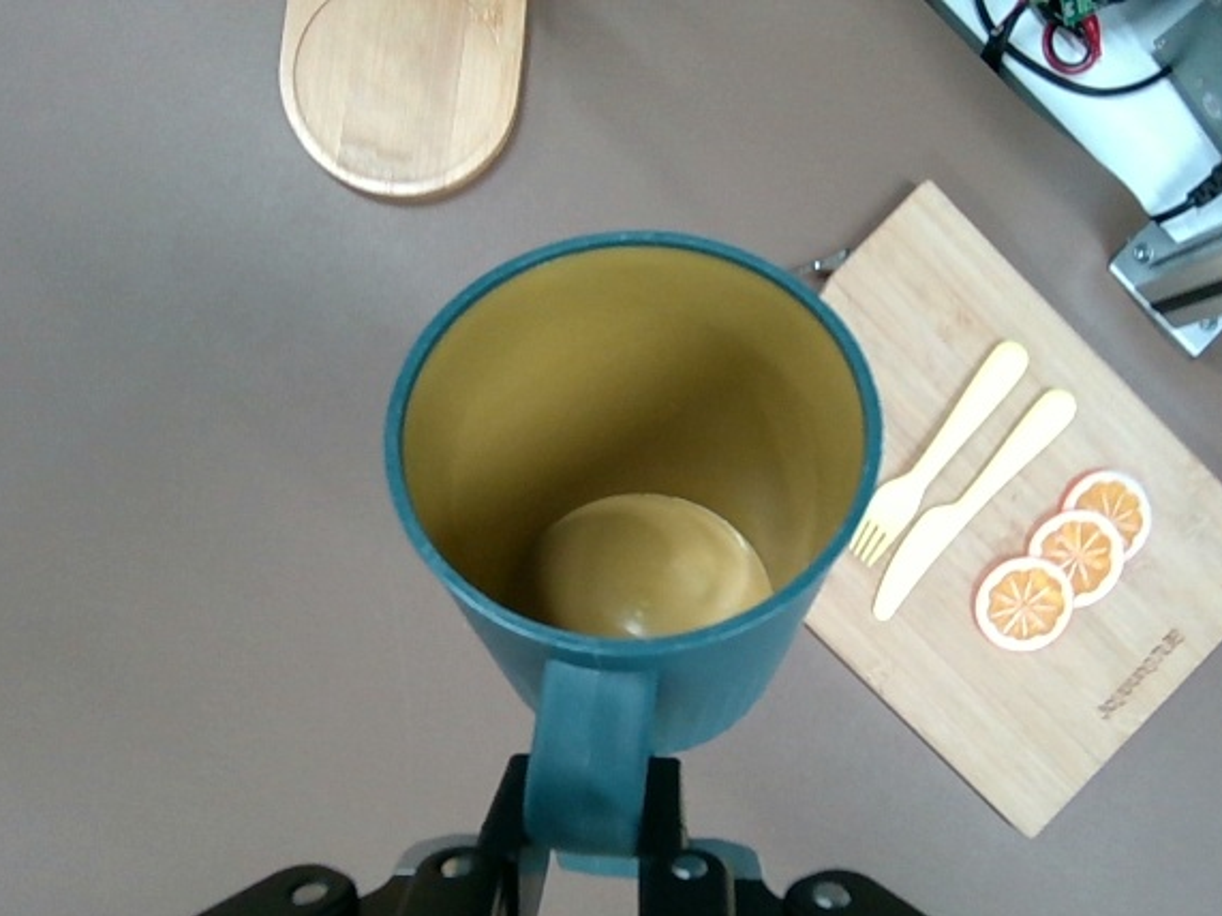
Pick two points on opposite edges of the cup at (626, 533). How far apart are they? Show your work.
Actual span ≈ 7.4 cm
Endpoints: (459, 602), (881, 430)
Span in pixels = sqrt((881 - 459)^2 + (602 - 430)^2) = 456 px
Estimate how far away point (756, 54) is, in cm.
50.2
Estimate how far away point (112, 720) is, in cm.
49.0
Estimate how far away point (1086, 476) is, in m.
0.500
